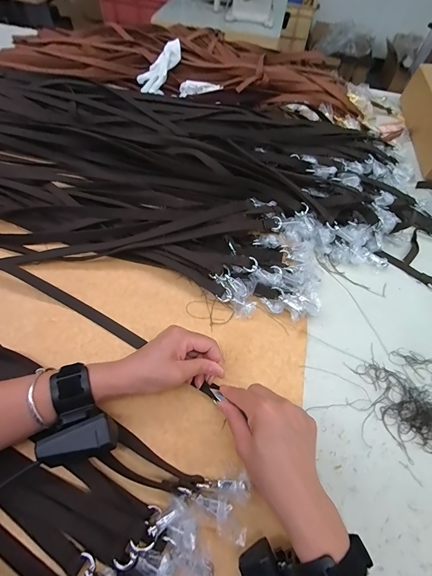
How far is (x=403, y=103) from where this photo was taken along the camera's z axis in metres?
0.768

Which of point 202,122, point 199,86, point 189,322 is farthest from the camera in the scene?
point 199,86

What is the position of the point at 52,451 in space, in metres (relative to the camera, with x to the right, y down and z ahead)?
(-0.154, 0.154, 0.272)

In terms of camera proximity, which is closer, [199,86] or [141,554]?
[141,554]

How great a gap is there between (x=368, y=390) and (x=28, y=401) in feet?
1.270

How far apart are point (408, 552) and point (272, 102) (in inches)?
31.73

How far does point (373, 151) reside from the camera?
0.598 metres

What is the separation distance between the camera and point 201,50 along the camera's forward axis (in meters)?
0.770

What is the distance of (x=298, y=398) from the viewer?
357mm

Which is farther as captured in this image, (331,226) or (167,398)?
(331,226)

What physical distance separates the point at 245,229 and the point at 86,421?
341mm

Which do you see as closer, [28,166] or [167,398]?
[167,398]

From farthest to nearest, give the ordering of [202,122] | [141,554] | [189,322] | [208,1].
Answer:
[208,1]
[202,122]
[189,322]
[141,554]

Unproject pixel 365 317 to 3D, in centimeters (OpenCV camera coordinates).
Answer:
(22.3, 4.3, 43.0)

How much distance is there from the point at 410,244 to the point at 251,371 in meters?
0.374

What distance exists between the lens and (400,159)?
2.062 ft

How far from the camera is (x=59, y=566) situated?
25.5 centimetres

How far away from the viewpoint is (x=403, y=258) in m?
0.495

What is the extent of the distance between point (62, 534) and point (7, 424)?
114 mm

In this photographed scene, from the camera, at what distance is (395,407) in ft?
1.170

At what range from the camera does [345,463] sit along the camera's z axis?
1.054ft

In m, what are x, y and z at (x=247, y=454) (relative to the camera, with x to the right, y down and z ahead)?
(0.029, 0.153, 0.264)

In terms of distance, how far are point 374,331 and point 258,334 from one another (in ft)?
0.561
